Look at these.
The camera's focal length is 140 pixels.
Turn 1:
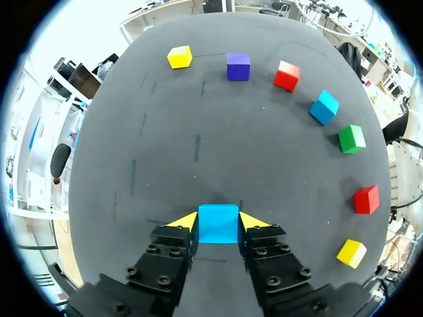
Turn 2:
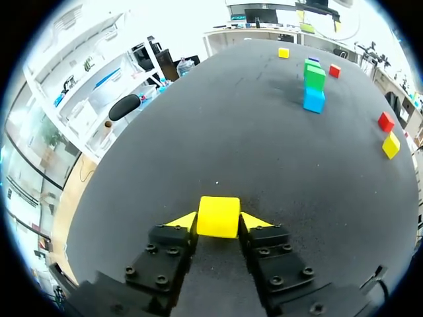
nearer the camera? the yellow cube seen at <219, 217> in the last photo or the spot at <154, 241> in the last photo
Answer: spot at <154, 241> in the last photo
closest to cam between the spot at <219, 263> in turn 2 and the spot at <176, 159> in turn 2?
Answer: spot at <219, 263> in turn 2
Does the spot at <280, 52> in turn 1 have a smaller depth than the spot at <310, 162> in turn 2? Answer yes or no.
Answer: No
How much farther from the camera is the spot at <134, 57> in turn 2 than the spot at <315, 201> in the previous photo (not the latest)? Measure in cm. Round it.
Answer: 107
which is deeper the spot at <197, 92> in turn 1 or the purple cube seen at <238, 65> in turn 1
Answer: spot at <197, 92> in turn 1
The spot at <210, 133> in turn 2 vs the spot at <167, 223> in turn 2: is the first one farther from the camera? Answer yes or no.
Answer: Yes
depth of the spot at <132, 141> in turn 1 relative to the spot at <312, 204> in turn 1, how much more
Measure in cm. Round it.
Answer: 4
